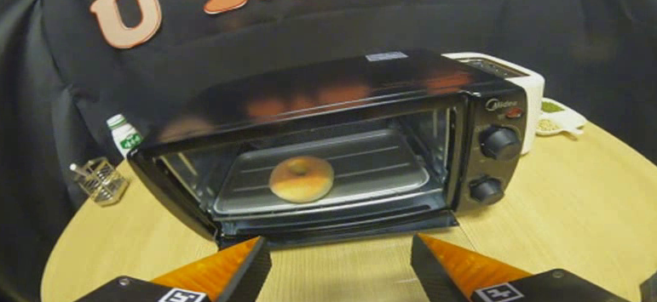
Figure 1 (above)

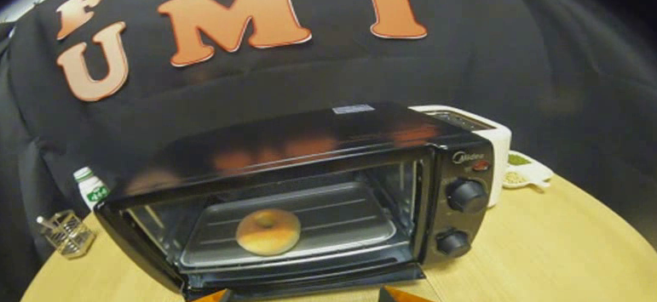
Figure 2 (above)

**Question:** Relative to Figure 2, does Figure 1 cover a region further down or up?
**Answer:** down

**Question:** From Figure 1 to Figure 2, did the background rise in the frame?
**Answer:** no

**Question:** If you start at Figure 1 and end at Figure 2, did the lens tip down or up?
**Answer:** up

